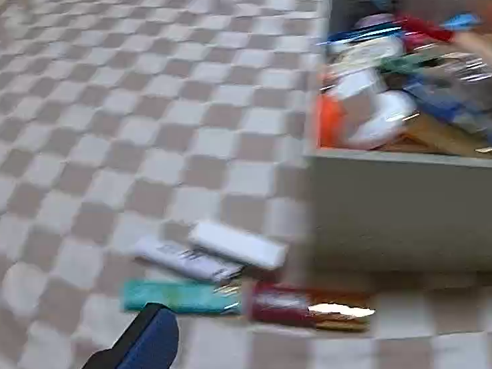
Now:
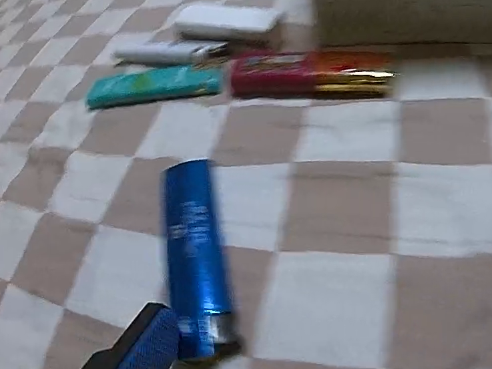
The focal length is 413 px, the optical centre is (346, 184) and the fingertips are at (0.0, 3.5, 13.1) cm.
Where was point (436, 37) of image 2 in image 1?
[398, 268]
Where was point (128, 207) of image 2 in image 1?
out of view
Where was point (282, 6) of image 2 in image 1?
[276, 217]
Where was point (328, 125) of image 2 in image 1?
[327, 357]
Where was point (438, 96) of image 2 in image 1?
[402, 335]
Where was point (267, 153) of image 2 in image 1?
out of view
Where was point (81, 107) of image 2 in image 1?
[116, 306]
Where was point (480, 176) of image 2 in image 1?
out of view
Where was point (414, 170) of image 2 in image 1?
out of view
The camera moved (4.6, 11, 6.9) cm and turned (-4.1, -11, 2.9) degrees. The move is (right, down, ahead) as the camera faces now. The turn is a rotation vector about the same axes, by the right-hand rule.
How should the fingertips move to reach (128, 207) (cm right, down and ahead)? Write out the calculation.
Same point in image 1: out of view, so can't triangulate
Depth by eye ~ 14.9 cm
Right of the camera ~ -8.8 cm
Down from the camera ~ 0.9 cm
From the fingertips = (right, down, depth) - fingertips = (-8.8, 0.9, 14.9) - (0.0, 3.5, 13.1) = (-8.8, -2.6, 1.8) cm
Between the fingers? no
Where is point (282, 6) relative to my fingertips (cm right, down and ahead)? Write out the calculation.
Same point in image 1: (276, 217)
Lens distortion: too large to triangulate
Depth by eye ~ 22.4 cm
Right of the camera ~ -3.8 cm
Down from the camera ~ -10.5 cm
From the fingertips = (right, down, depth) - fingertips = (-3.8, -10.5, 22.4) - (0.0, 3.5, 13.1) = (-3.8, -14.0, 9.3) cm
Between the fingers? no
